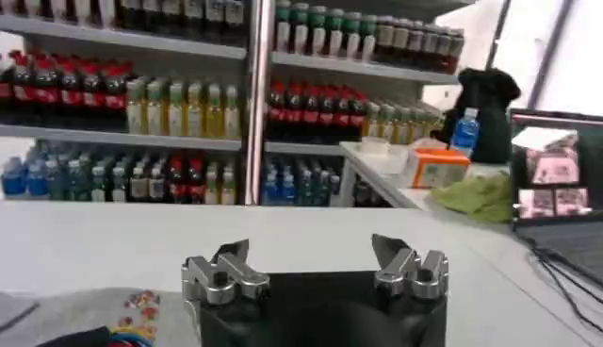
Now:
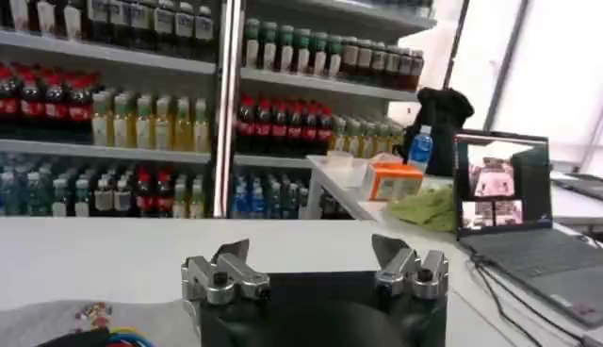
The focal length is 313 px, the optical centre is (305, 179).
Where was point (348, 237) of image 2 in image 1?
[393, 226]
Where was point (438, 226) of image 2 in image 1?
[490, 216]
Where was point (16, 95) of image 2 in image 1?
[57, 85]
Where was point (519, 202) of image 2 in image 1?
[584, 190]
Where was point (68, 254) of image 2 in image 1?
[111, 240]
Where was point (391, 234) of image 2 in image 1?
[439, 223]
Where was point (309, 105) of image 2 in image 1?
[341, 89]
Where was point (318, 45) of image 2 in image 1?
[352, 26]
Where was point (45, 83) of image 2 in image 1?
[83, 72]
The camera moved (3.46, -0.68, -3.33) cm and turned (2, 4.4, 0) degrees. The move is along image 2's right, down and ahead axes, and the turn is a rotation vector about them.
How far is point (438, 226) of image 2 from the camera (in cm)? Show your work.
In image 1: (490, 216)
Lens distortion: small
Corrected for the turn = (490, 216) rotated by (-2, -4.4, 0) degrees = (460, 225)
Parallax in x = 460 − 438 = 22 px
Pixels from centre = 460 − 305 = 155 px
Depth = (focal length × move right − pixels from centre × move ahead) ÷ parallax = (313 × 3.46 − 155 × (-3.33)) ÷ 22 = (1082.98 − (-516.15)) ÷ 22 = 1599.13 ÷ 22 = 72.7 cm
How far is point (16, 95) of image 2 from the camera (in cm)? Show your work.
In image 1: (57, 85)
Lens distortion: small
Corrected for the turn = (57, 85) rotated by (-2, -4.4, 0) degrees = (18, 91)
Parallax in y = 91 − 95 = -4 px, too small to triangulate
Estimated depth ≈ 107.9 cm
